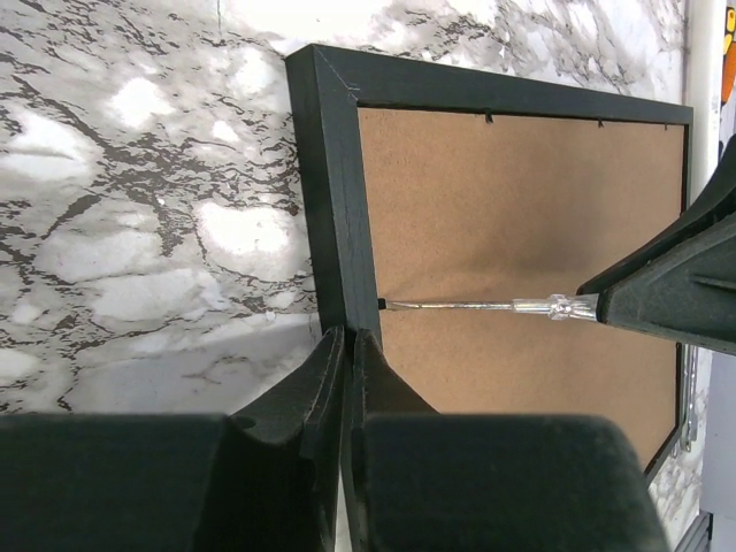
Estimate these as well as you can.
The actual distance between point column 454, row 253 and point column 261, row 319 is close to 8.7cm.
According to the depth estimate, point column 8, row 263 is 9.9cm from the camera.
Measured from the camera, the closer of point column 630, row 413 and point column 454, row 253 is point column 454, row 253.
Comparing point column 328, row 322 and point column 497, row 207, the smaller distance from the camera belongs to point column 328, row 322.
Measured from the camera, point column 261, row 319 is 14.3cm away.
